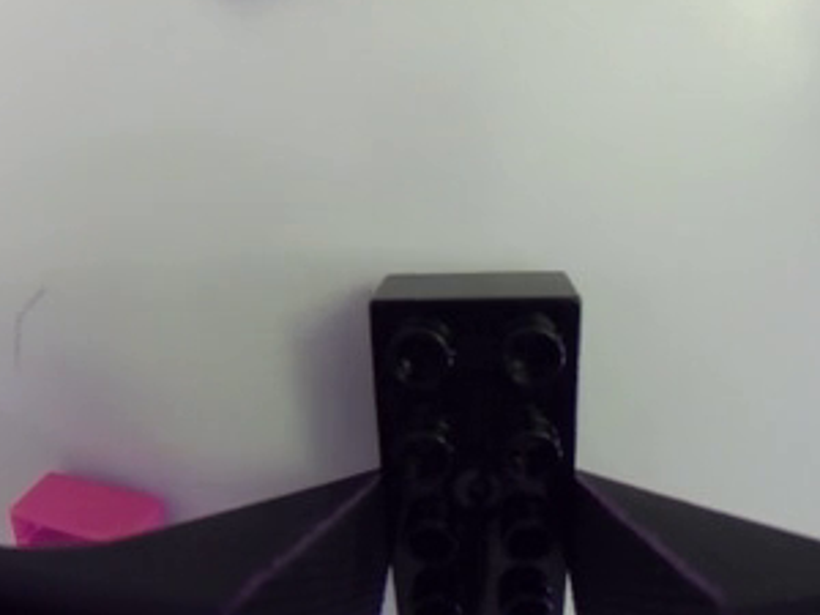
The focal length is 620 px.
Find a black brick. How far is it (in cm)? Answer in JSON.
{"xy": [479, 408], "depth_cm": 9.9}
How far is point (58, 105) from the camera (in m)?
0.101
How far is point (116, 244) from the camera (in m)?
0.109
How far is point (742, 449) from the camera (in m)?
0.129
